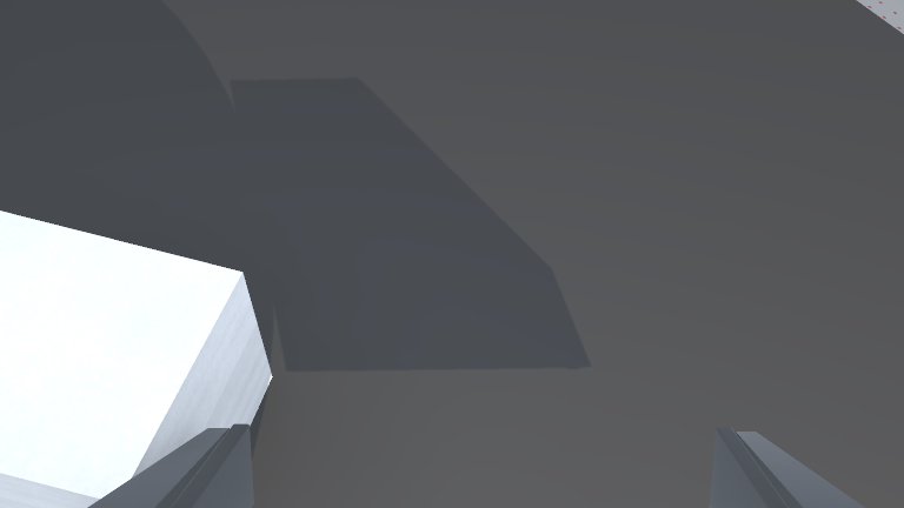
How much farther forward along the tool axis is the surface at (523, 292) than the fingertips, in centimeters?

approximately 5.2 cm

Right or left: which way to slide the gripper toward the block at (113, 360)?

left

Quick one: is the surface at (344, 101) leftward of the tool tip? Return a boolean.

true

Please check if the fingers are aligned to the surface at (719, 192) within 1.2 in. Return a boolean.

false

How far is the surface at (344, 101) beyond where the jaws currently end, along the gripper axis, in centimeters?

approximately 8.9 cm

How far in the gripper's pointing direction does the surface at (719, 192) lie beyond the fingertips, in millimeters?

approximately 81 mm

